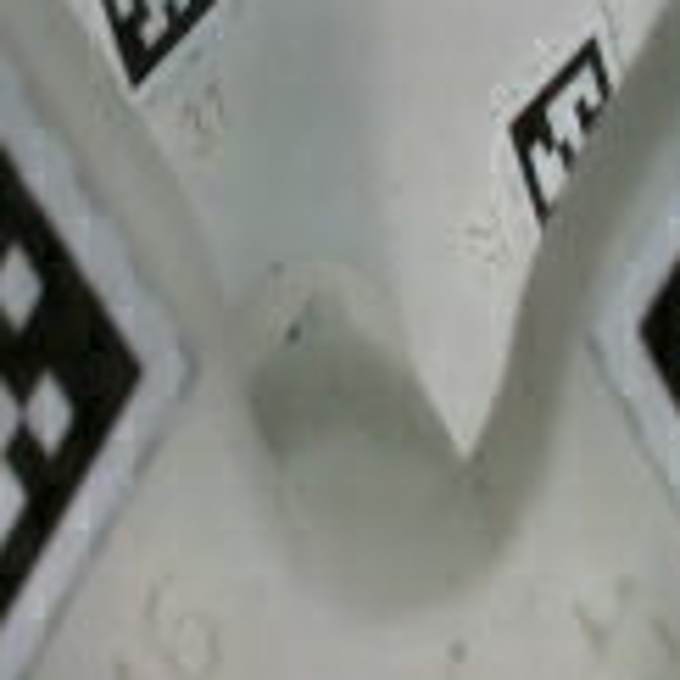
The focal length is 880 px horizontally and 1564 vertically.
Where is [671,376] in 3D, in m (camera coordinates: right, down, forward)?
(0.023, 0.001, 0.063)

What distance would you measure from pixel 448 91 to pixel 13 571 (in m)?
0.134

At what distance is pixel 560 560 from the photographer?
0.066 metres

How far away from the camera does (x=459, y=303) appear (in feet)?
0.611

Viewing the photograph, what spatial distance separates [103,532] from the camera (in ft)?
0.202

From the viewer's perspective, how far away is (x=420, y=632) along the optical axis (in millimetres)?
66

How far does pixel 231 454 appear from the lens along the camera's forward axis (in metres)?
0.062

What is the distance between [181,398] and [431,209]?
0.128 metres

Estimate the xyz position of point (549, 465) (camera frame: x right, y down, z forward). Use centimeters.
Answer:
(1.5, 0.5, 6.4)

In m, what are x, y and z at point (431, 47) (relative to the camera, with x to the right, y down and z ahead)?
(0.019, -0.033, 0.181)

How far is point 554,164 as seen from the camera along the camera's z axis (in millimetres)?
185

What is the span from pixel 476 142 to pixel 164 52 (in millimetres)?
64

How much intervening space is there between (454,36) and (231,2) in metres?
0.045

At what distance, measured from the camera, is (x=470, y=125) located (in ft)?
0.600

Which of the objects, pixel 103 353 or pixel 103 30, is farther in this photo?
pixel 103 30

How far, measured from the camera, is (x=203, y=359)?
0.061 meters

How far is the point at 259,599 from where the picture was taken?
65 millimetres

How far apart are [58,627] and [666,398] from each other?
0.145 ft

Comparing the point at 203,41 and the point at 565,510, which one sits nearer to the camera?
the point at 565,510
